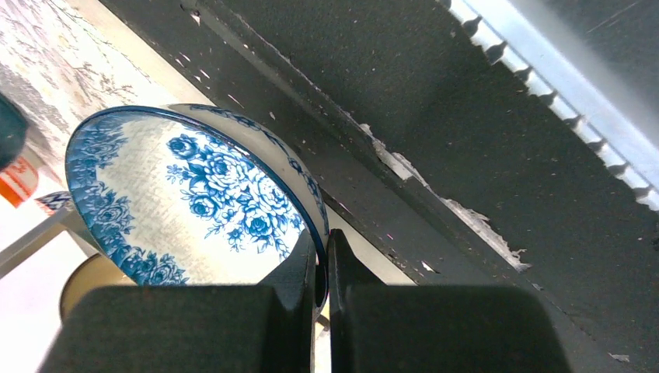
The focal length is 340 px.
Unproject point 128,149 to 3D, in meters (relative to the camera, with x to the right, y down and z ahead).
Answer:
(-0.086, -0.017, 0.141)

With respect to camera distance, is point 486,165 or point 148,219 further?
point 148,219

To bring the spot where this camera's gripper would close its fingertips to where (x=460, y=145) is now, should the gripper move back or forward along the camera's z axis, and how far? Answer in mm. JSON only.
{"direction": "back", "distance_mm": 23}

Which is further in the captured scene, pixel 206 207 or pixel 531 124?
pixel 206 207

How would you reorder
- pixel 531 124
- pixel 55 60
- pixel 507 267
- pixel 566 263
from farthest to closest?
pixel 55 60 → pixel 507 267 → pixel 566 263 → pixel 531 124

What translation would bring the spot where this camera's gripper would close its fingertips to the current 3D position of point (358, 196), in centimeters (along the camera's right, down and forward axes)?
(1.7, -1.5, 3.4)

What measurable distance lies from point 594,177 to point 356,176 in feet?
0.320

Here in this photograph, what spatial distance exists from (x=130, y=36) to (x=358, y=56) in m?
0.157

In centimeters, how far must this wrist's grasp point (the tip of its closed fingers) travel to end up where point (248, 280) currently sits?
5.9

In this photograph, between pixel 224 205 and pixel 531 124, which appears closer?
pixel 531 124

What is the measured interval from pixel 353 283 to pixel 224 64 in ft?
0.441

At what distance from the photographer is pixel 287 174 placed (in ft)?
0.379

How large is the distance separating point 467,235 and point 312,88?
3.90 inches

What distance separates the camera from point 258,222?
17.0 cm

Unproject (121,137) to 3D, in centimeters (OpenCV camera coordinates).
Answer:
(-8.4, -2.1, 13.3)

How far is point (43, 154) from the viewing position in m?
0.519

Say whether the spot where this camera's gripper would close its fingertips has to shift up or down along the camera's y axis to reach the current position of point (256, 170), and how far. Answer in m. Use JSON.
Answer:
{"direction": "up", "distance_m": 0.028}

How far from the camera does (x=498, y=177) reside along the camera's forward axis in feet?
0.417

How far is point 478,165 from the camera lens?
0.128 m

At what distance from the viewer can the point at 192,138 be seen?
147 mm

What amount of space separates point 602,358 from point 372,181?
0.477 ft

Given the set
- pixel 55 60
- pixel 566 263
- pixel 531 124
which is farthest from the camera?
pixel 55 60

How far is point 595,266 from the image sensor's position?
13.0cm

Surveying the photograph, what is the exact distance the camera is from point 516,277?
0.519ft

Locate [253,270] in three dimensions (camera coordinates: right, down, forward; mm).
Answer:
(-41, 43, 178)

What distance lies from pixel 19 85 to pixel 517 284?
49.9 centimetres

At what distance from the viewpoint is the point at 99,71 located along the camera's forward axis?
0.244m
